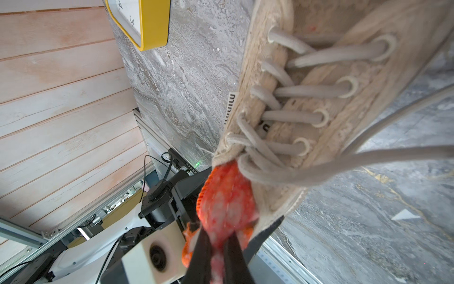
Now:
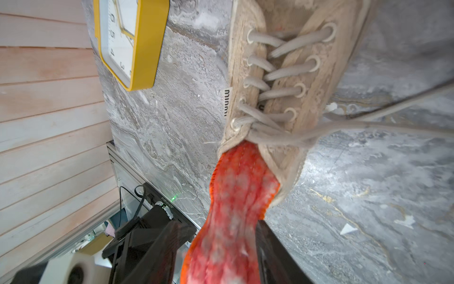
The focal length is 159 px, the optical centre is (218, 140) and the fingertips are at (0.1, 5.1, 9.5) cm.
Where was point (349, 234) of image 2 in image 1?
[406, 221]
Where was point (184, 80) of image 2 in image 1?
[200, 31]
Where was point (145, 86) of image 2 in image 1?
[158, 44]
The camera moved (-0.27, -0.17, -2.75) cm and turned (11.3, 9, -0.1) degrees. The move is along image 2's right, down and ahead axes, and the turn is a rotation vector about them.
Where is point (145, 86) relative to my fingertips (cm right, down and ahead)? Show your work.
Same point in image 1: (158, 44)
Lens distortion: small
With the camera's turn undone = (158, 44) rotated by (-11.3, -9, 0.1) degrees = (135, 78)
Parallax in x = 135 − 145 = -10 px
Pixels from centre = 135 − 218 = -83 px
Depth = (focal length × move right − pixels from centre × move ahead) / parallax = (159 × (-0.27) − (-83) × (-2.75)) / (-10) = (-42.93 − 228.25) / (-10) = -271.18 / (-10) = 27.1 cm
Right of the camera ≈ -12.4 cm
Down from the camera ≈ -8.5 cm
From the fingertips = (right, down, depth) − fingertips = (-12.4, -8.5, 27.1) − (0.1, 5.1, 9.5) = (-12.5, -13.6, 17.6) cm
Is that point where the fingertips would close? no
